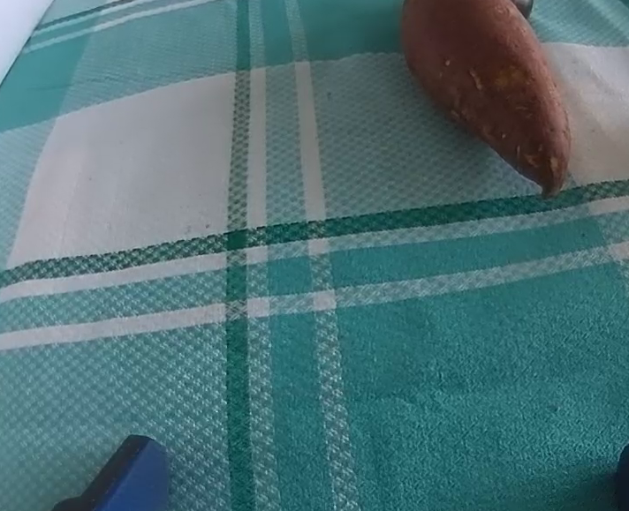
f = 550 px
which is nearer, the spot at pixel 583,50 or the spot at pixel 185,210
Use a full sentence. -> Looking at the spot at pixel 583,50 and the spot at pixel 185,210, the camera sits closer to the spot at pixel 185,210.
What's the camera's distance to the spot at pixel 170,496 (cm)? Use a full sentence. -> From the lens, the spot at pixel 170,496 is about 10.9 cm away.
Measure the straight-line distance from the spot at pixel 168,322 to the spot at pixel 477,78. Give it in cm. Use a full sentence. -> The distance of the spot at pixel 168,322 from the spot at pixel 477,78 is about 10.5 cm.
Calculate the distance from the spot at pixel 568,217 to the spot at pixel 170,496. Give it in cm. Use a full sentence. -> The distance of the spot at pixel 568,217 from the spot at pixel 170,496 is about 12.4 cm.
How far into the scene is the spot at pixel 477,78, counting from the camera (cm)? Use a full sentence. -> Seen from the camera, the spot at pixel 477,78 lies at a depth of 14.0 cm.
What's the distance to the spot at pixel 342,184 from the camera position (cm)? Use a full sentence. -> The spot at pixel 342,184 is at a depth of 15.6 cm.
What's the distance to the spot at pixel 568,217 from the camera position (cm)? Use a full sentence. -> The camera is separated from the spot at pixel 568,217 by 13.8 cm.
